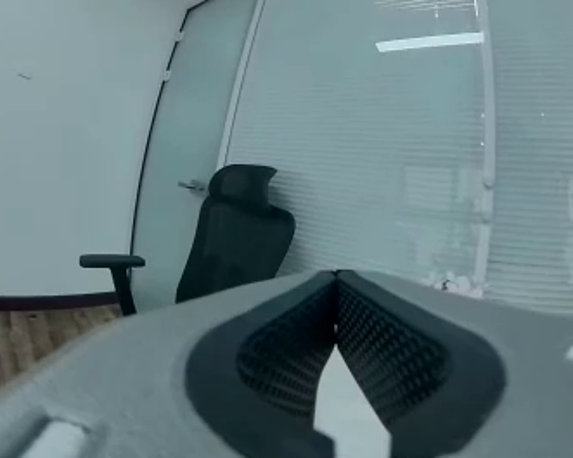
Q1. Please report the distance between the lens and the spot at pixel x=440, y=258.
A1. ~71.8 centimeters

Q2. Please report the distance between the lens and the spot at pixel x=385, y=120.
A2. ~77.6 centimeters

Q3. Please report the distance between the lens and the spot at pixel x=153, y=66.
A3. ~159.0 centimeters

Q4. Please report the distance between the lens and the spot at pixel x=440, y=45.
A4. ~62.3 centimeters

